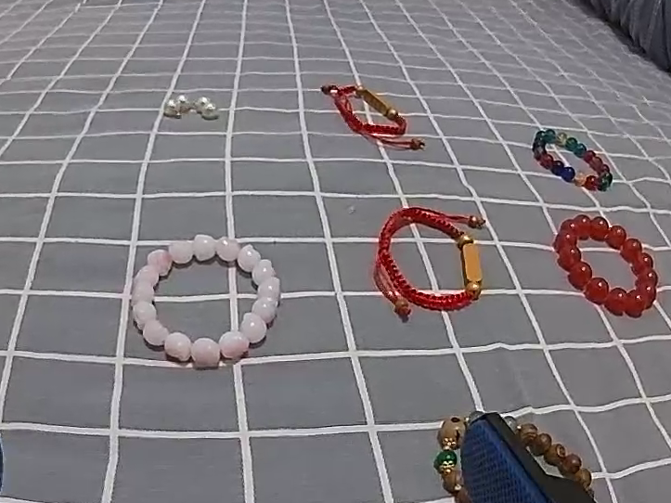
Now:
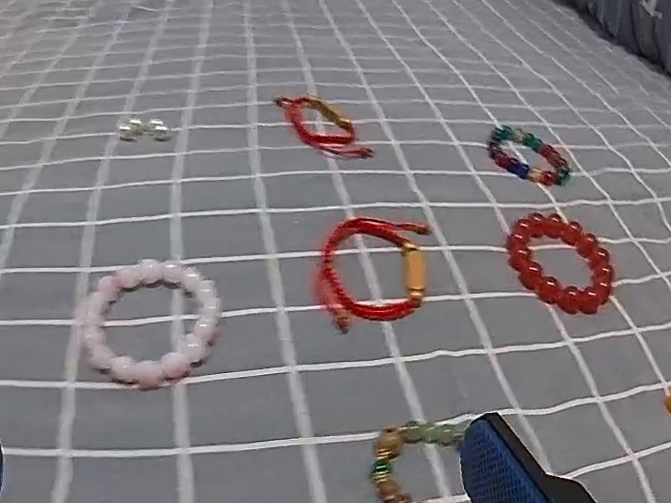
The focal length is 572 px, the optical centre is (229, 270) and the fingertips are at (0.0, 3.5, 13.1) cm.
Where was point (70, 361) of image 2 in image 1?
[120, 336]
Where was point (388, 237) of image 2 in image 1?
[443, 228]
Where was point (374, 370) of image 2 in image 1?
[435, 360]
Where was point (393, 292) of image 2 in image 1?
[450, 283]
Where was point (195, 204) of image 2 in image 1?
[246, 184]
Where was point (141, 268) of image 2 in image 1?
[195, 244]
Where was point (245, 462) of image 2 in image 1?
[308, 448]
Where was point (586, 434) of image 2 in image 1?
[635, 433]
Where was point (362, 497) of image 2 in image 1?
[428, 488]
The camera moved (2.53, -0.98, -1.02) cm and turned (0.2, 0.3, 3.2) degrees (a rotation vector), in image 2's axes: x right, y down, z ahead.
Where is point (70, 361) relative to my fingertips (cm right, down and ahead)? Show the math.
Match in image 1: (120, 336)
Lens distortion: small
With the camera's turn undone = (120, 336) rotated by (-0.2, -0.3, -3.2) degrees = (121, 344)
Parallax in x = 121 - 70 = 51 px
Pixels from centre = 121 - 229 = -108 px
Depth = (focal length × move right - pixels from centre × move ahead) / parallax = (572 × 2.53 - (-108) × (-1.02)) / 51 = (1447.16 - 110.16) / 51 = 1337 / 51 = 26.2 cm
Right of the camera ≈ -7.6 cm
Down from the camera ≈ 4.3 cm
Offset = (right, down, depth) - fingertips = (-7.6, 4.3, 26.2) - (0.0, 3.5, 13.1) = (-7.6, 0.8, 13.1) cm
Between the fingers? no
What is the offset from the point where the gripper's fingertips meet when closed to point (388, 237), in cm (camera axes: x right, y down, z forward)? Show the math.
Match in image 1: (443, 228)
Lens distortion: too large to triangulate
Estimated depth ≈ 30.5 cm
Right of the camera ≈ 8.7 cm
Down from the camera ≈ -1.8 cm
Offset = (right, down, depth) - fingertips = (8.7, -1.8, 30.5) - (0.0, 3.5, 13.1) = (8.7, -5.3, 17.4) cm
Between the fingers? no
